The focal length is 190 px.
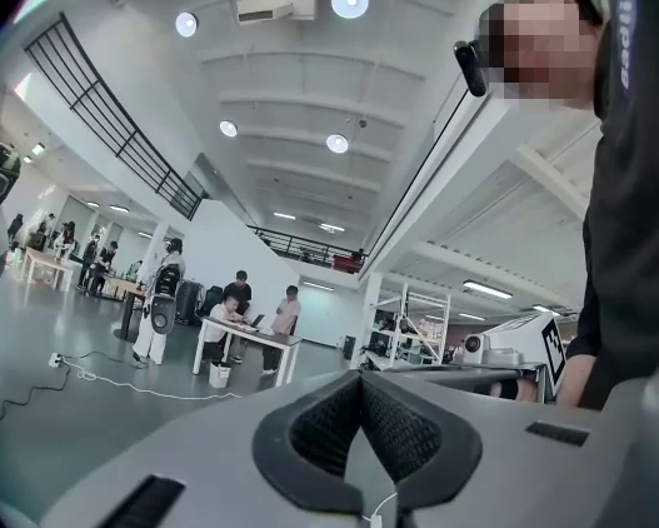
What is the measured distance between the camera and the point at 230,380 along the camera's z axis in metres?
2.166

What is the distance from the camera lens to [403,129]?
4171 mm

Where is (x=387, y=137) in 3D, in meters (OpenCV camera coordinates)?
(1.487, -3.576, 4.621)

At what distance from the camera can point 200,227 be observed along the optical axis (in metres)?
5.493

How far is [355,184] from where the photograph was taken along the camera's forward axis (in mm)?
6789

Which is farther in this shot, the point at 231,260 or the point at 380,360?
the point at 231,260

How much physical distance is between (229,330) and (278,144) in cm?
627.2

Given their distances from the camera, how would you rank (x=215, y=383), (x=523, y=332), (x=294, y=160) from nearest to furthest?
(x=523, y=332) → (x=215, y=383) → (x=294, y=160)

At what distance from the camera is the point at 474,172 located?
3.576 feet

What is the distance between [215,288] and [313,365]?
322.4 centimetres

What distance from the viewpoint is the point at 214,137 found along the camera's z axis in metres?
5.306

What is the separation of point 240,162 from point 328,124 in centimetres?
409.1

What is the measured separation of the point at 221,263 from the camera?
5.090 m

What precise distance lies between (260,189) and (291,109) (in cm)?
476.8

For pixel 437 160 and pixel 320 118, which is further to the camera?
pixel 320 118

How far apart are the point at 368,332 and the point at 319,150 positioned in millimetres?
5711

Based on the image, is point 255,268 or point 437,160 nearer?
point 437,160

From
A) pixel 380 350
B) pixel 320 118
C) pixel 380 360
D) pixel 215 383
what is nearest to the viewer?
pixel 215 383

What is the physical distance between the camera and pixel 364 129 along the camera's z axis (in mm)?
4661

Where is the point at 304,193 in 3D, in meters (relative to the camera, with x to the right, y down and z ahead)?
(-1.145, -3.137, 8.278)

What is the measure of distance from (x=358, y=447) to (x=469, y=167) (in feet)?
8.347

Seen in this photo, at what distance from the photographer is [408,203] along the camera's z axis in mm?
2149

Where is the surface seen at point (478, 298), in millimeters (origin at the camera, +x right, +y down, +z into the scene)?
(4194, 931, 4314)
